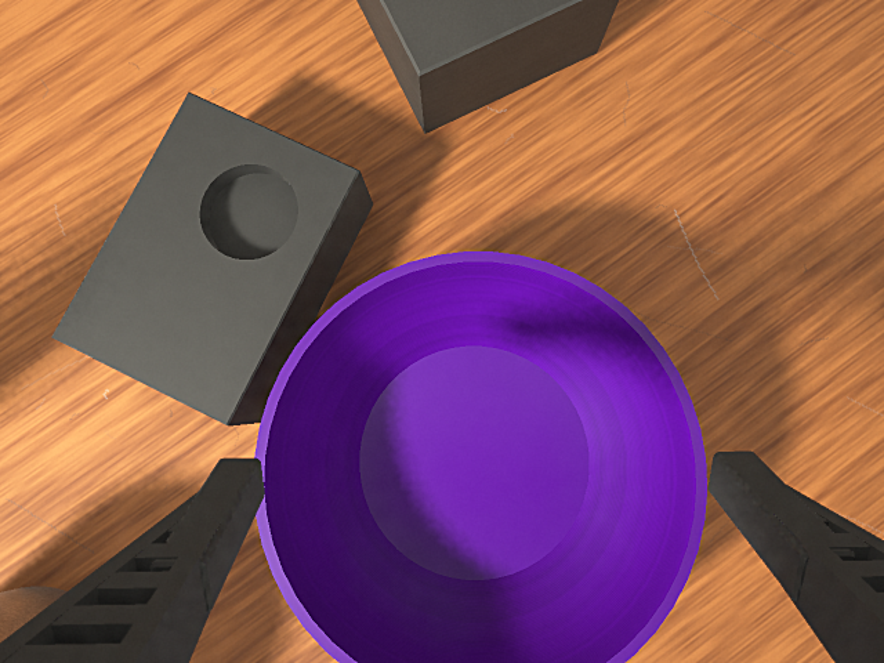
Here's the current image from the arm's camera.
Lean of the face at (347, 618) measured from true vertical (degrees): 25 deg
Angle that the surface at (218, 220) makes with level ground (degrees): 0 deg
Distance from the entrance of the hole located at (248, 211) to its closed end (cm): 0.7cm
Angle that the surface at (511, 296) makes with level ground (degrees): 59 deg
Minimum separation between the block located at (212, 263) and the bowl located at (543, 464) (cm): 1.0cm
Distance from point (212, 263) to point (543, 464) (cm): 11.2cm
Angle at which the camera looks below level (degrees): 83 deg
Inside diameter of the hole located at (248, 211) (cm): 2.8cm
